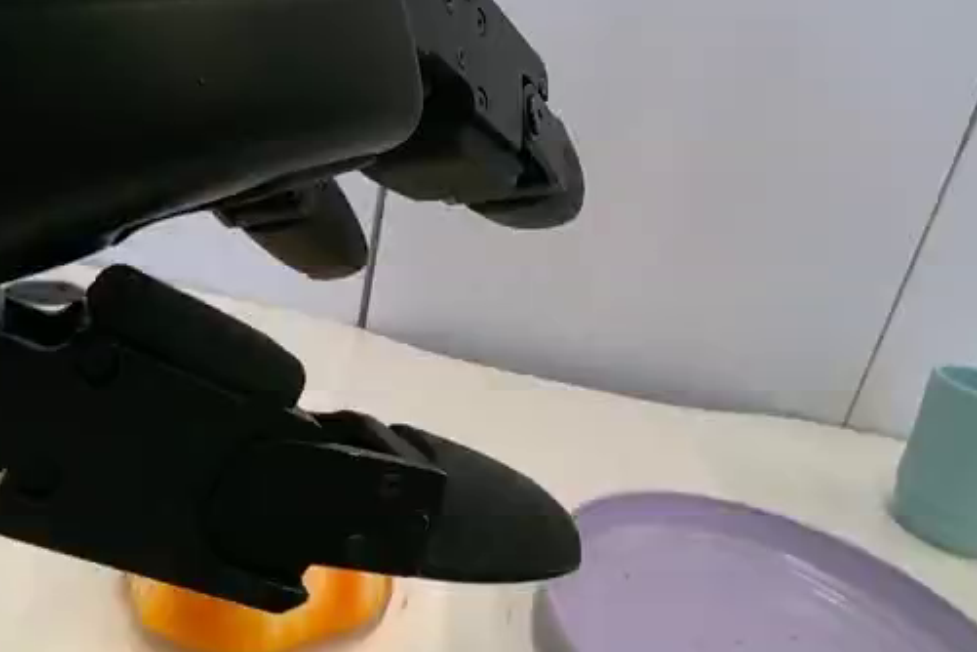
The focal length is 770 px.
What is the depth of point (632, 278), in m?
0.620
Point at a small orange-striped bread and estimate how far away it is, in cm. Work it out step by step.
Position in the image: (348, 602)
Endpoints: (141, 620), (385, 607)
Apparent size = √((385 - 141)² + (620 - 607)²) = 244 px
True size ≈ 9.6 cm
Depth = focal length × true size / apparent size = 770 × 9.6 / 244 = 30.3 cm
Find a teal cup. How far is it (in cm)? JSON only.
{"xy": [972, 483], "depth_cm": 45.6}
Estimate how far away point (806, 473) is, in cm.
54.2
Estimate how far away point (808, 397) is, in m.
0.641
